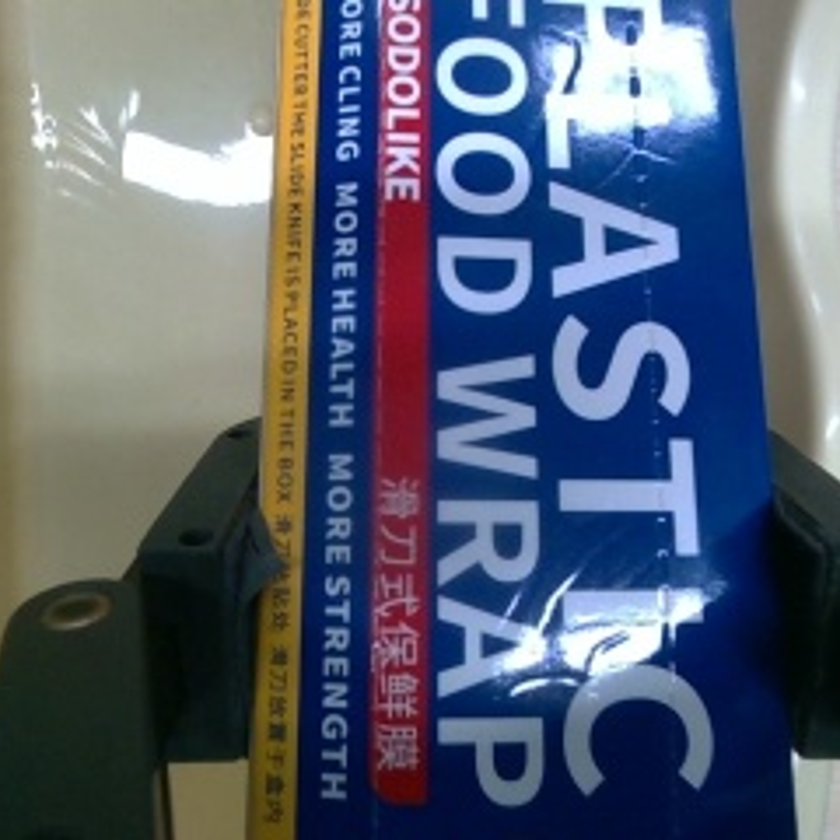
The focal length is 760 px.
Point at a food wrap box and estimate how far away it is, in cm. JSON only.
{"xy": [516, 649], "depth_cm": 7.7}
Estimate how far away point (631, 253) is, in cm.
8.6
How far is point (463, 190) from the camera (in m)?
0.086
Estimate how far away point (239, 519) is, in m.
0.078
